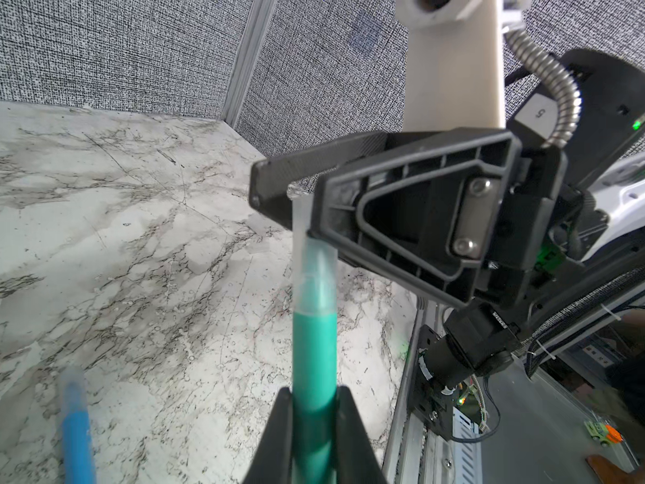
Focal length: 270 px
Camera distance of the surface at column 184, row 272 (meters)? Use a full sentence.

Measured from the camera, the surface at column 184, row 272 is 0.341 m away.

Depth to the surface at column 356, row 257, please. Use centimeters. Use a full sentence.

The range from the camera to the surface at column 356, row 257 is 8.1 cm.

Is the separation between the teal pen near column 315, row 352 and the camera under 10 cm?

Yes.

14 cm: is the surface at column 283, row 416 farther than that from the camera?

No.

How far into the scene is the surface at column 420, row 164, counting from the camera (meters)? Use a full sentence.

The camera is separated from the surface at column 420, row 164 by 0.091 m.

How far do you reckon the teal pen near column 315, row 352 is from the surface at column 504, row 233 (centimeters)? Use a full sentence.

As the crow flies, the teal pen near column 315, row 352 to the surface at column 504, row 233 is 9.2 cm.

